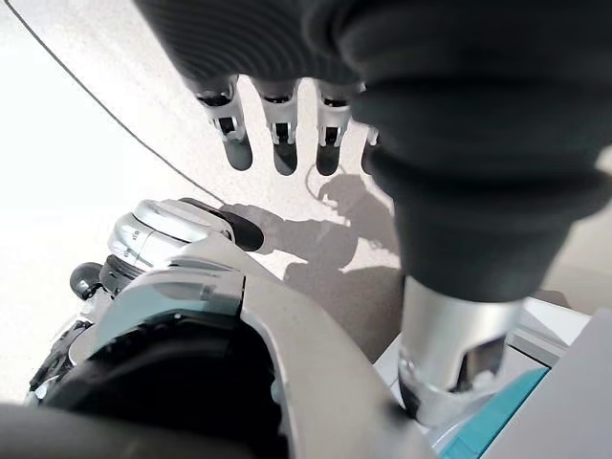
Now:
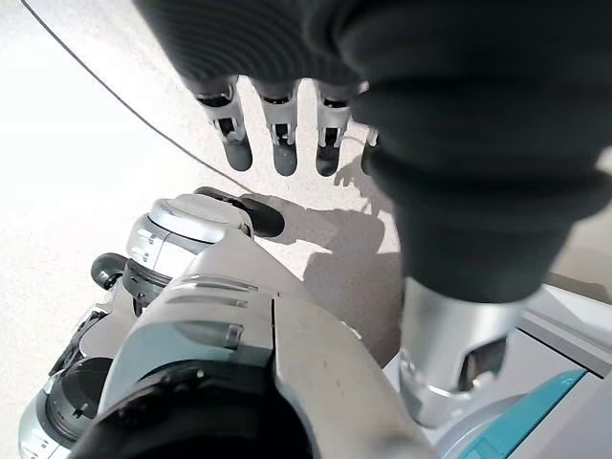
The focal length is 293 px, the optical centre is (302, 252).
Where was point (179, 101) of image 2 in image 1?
[162, 116]
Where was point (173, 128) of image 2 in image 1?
[156, 142]
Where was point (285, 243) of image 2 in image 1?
[263, 253]
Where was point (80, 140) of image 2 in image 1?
[60, 151]
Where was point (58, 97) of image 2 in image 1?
[39, 109]
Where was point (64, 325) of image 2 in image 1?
[35, 341]
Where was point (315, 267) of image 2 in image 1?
[293, 277]
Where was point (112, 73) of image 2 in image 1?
[95, 87]
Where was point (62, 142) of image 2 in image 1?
[41, 153]
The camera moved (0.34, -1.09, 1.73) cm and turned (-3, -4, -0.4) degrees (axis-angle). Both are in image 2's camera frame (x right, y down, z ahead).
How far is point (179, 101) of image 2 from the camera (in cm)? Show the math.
In image 1: (162, 116)
Lens distortion: small
Corrected for the turn = (162, 116) rotated by (3, 4, 0.4) degrees = (184, 100)
Disparity in x = 184 - 179 = 5 px, too small to triangulate
Depth ~ 53.4 cm
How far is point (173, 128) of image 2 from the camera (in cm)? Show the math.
In image 1: (156, 142)
Lens distortion: small
Corrected for the turn = (156, 142) rotated by (3, 4, 0.4) degrees = (179, 127)
Disparity in x = 179 - 173 = 6 px, too small to triangulate
Depth ~ 54.4 cm
